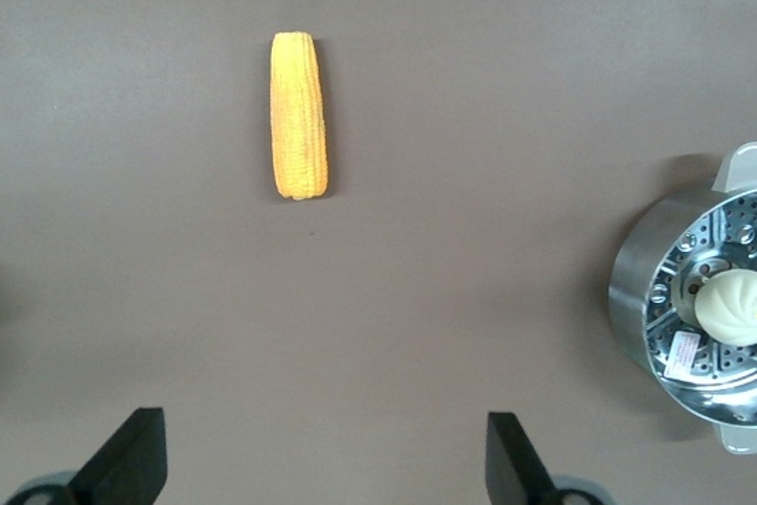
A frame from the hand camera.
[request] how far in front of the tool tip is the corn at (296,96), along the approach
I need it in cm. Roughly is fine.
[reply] 35 centimeters
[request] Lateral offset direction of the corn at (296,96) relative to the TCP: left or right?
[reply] Left
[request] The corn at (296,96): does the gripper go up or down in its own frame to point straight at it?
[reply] Up
